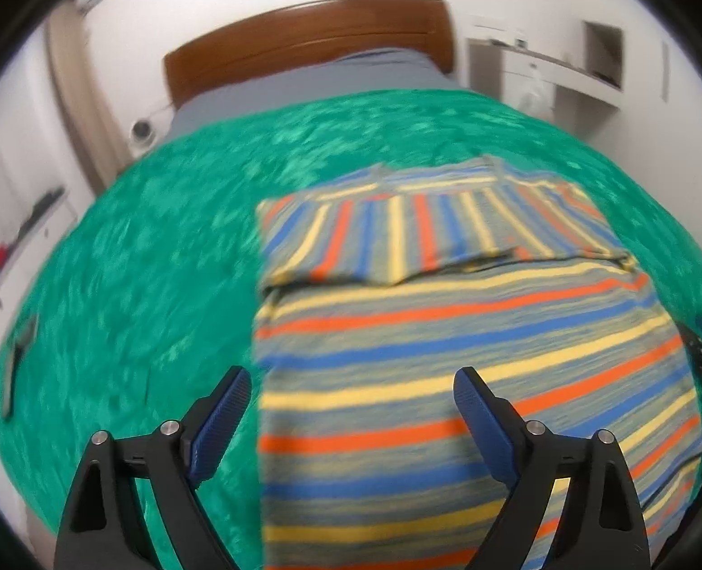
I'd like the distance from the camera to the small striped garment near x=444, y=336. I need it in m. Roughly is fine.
Around 0.16 meters.
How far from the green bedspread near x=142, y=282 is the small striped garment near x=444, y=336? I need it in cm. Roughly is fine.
That's roughly 31 centimeters.
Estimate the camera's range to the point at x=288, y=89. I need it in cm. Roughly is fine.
Around 101 centimeters.
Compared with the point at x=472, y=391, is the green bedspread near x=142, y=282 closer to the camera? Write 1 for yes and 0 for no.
0
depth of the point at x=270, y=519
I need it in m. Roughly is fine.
About 0.10 meters from the camera.
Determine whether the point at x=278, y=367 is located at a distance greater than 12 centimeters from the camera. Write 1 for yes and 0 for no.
1
